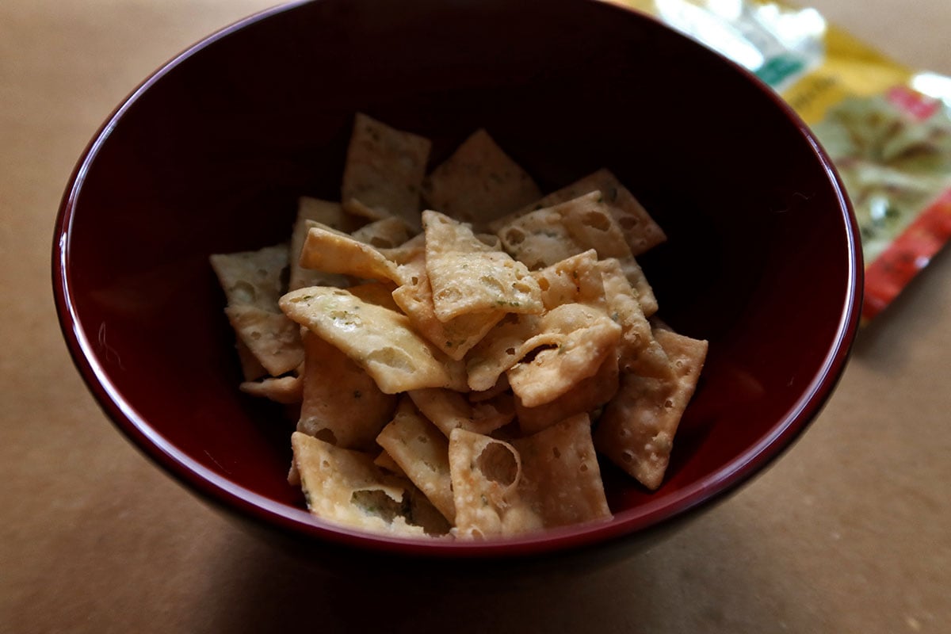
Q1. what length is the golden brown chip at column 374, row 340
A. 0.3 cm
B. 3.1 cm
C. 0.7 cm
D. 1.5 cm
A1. B

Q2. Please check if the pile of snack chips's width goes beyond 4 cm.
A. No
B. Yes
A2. B

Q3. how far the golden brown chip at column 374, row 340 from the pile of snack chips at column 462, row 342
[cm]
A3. 1.5 cm.

